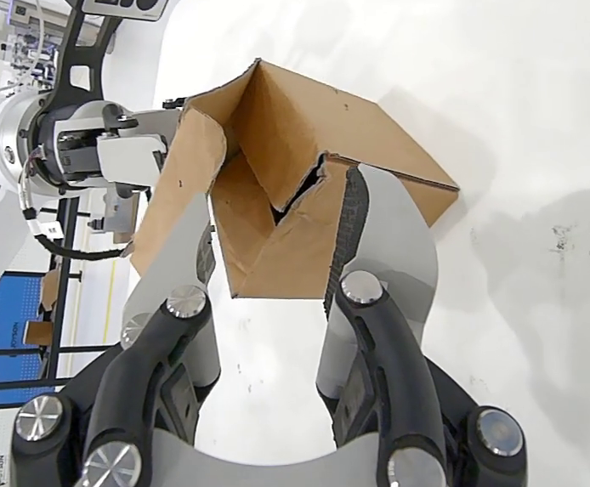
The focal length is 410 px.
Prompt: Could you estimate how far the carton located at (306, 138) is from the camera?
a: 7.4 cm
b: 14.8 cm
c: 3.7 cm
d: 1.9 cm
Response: b

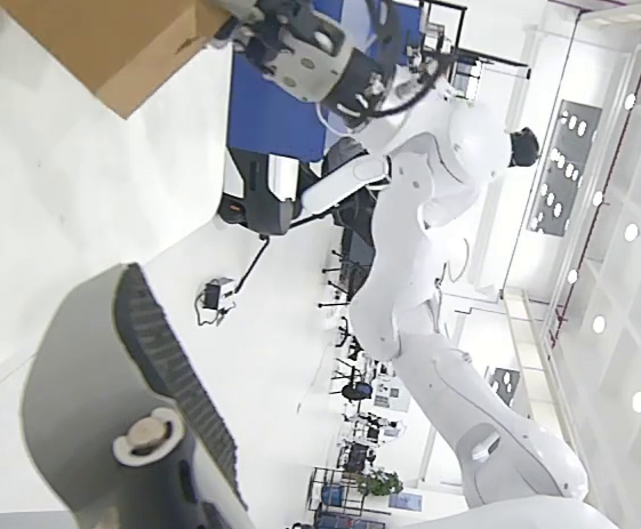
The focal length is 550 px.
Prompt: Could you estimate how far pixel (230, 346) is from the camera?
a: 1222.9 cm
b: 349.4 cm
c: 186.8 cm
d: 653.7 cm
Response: b

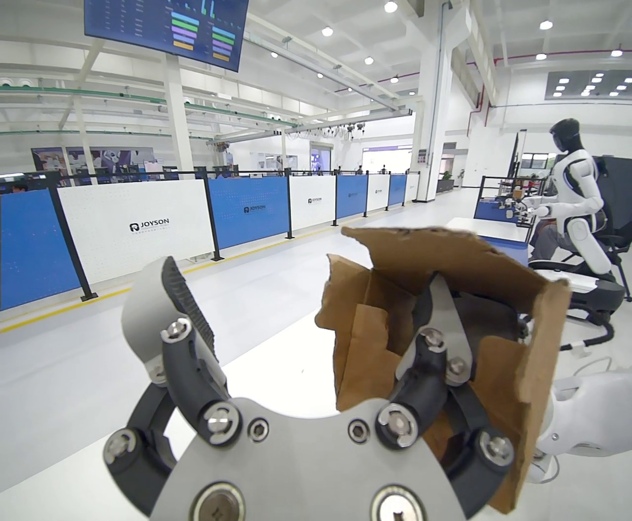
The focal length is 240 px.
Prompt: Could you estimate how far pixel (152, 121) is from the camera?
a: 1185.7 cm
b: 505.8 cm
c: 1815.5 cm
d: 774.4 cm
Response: b

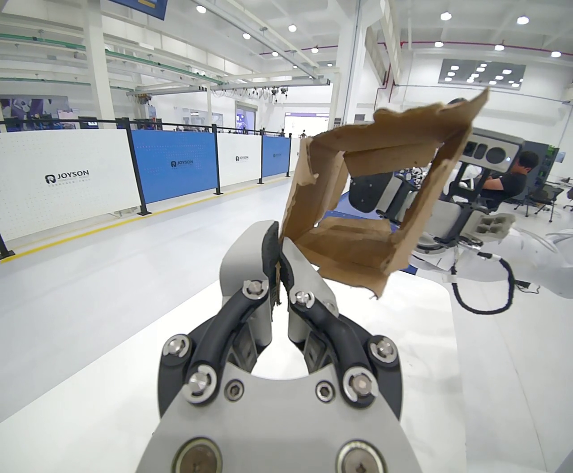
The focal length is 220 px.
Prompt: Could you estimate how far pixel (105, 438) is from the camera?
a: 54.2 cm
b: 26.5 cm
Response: b

